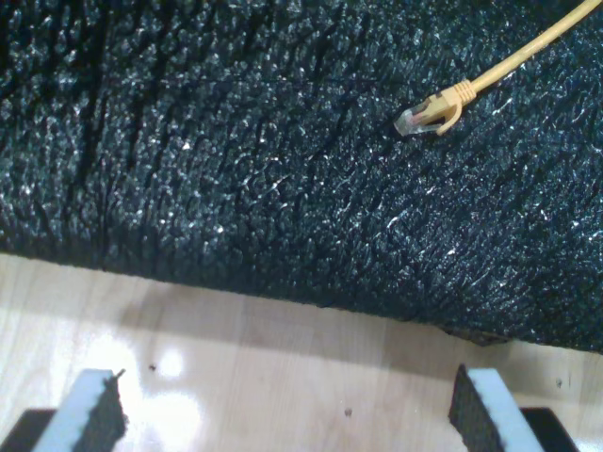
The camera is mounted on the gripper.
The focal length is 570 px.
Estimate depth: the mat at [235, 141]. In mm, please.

About 237 mm from the camera.

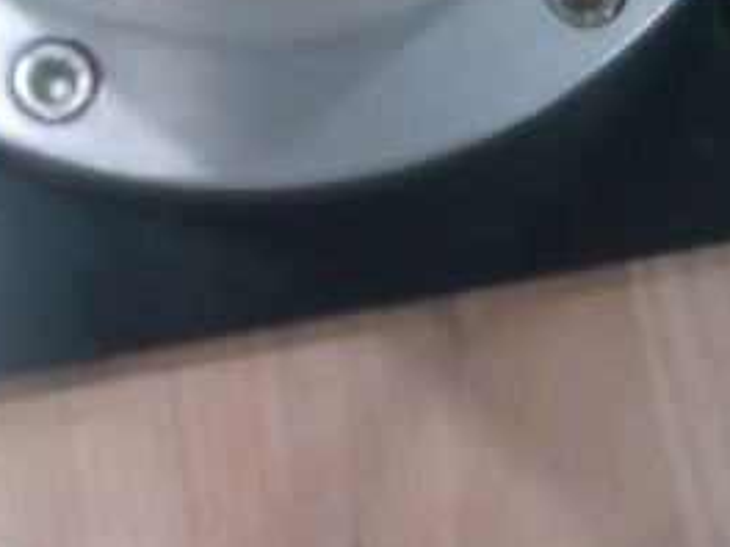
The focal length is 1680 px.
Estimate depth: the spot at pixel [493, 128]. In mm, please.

About 162 mm from the camera.

